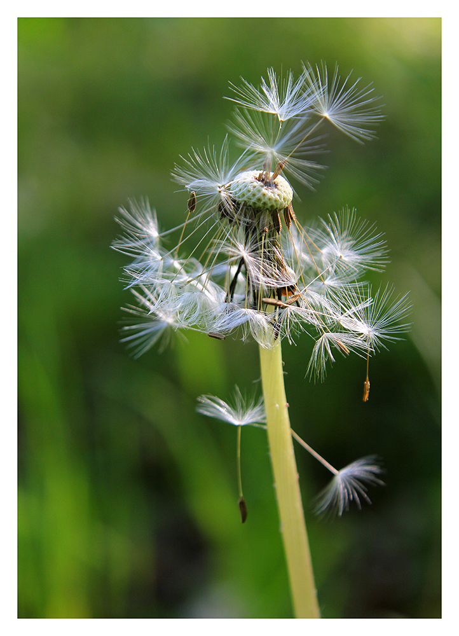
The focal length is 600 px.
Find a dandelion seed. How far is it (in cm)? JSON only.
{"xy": [276, 95], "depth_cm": 9.2}
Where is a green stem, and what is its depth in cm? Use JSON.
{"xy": [287, 485], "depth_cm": 8.6}
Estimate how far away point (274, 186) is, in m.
0.077
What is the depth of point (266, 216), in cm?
7.7
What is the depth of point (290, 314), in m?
0.082
